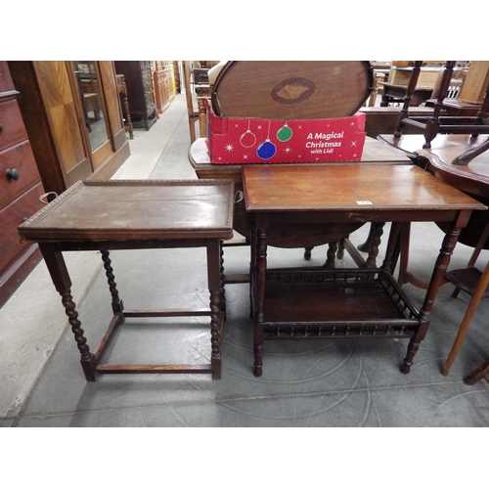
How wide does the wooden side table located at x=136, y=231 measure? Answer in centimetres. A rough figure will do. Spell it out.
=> Fifty-nine centimetres
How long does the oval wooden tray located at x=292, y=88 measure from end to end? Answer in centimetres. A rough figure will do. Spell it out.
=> Fifty-three centimetres
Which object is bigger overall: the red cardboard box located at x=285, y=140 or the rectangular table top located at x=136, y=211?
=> The rectangular table top
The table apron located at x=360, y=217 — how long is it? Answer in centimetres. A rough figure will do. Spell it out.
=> Sixty-one centimetres
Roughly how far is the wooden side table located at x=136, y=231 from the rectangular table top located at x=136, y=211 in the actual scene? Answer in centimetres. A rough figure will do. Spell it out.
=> Twelve centimetres
